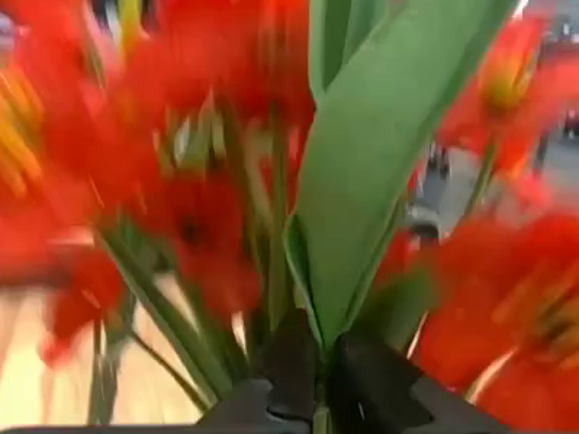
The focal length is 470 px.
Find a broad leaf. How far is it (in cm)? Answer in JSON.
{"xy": [399, 82], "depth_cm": 8.3}
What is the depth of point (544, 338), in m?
0.12
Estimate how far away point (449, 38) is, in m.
0.08
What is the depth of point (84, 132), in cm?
11.7
